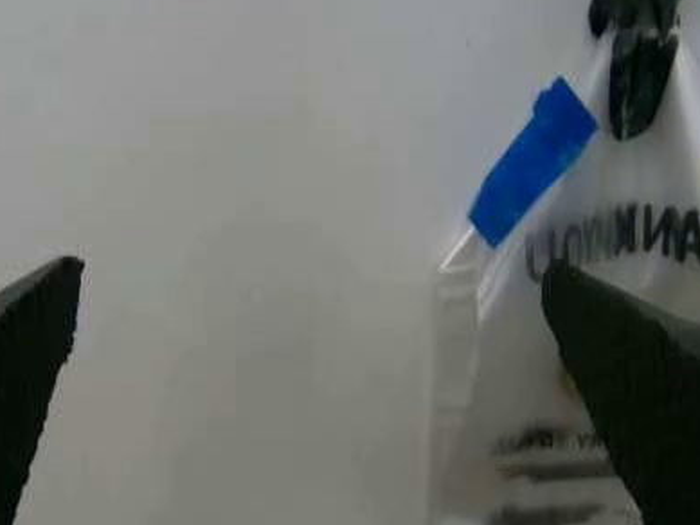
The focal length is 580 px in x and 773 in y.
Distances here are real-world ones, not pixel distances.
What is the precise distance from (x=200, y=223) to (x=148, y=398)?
119 millimetres

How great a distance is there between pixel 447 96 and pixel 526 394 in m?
0.196

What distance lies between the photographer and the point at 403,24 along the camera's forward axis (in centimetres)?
45.8

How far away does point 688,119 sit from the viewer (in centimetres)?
48.4

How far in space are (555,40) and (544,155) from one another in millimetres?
75

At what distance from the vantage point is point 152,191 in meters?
0.441

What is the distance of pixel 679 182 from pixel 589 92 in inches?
3.48

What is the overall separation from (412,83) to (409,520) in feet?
0.926

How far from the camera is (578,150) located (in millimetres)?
446

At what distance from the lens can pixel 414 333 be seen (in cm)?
50.0

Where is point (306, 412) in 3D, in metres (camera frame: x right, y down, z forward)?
(-0.037, 0.096, 0.493)

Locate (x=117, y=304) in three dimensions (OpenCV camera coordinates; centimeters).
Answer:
(-18.6, 2.6, 44.8)

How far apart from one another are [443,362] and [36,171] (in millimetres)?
343

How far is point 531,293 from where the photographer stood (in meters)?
0.453

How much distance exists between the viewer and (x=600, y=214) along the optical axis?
0.500m

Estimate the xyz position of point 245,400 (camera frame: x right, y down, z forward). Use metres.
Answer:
(-0.087, 0.087, 0.481)

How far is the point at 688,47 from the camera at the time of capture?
1.590 ft

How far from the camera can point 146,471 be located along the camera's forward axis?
47.5 cm
